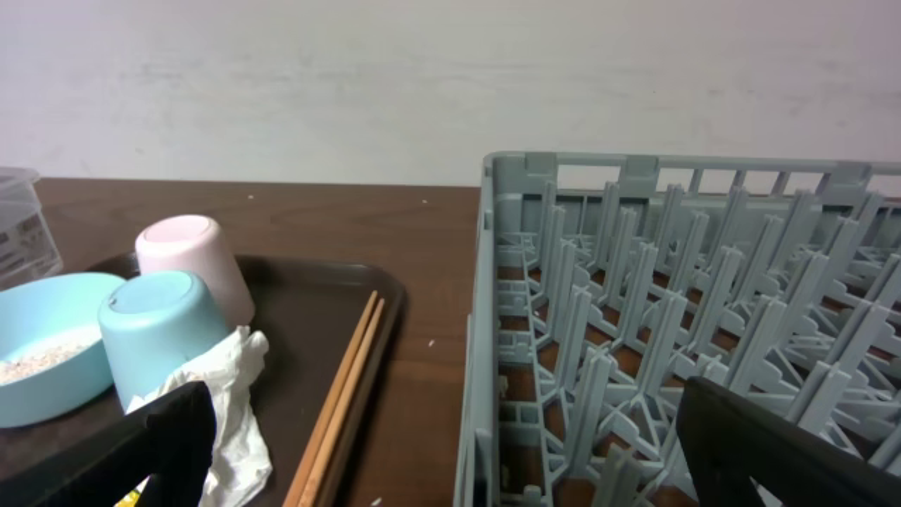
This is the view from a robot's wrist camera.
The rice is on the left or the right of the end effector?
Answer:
Left.
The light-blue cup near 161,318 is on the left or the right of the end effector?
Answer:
Left.
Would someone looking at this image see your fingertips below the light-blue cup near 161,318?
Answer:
Yes.
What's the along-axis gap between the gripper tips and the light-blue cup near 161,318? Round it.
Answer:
0.13 m.
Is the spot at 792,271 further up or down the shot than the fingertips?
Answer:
Up.
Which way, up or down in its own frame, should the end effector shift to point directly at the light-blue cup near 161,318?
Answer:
Down.
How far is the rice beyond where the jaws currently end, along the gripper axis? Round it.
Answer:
0.19 m.
